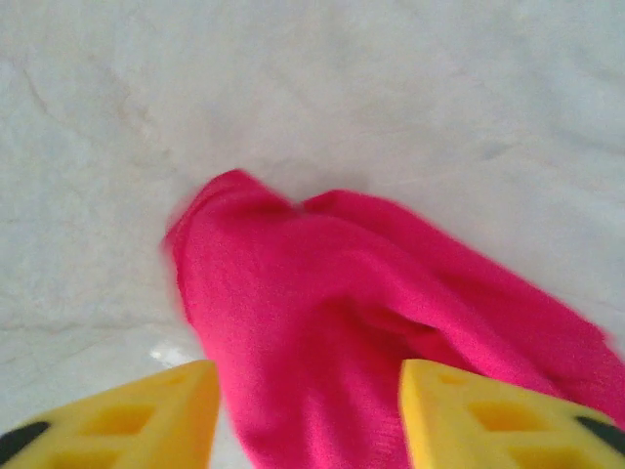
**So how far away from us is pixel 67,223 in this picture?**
Estimated at 16.7 centimeters.

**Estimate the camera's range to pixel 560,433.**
I'd say 5.9 centimeters.

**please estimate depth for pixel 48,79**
Roughly 16.1 centimeters.

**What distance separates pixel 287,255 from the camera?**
Somewhere near 14.1 centimeters.

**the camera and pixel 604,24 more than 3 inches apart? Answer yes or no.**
yes

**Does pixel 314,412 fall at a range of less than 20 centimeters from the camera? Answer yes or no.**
yes

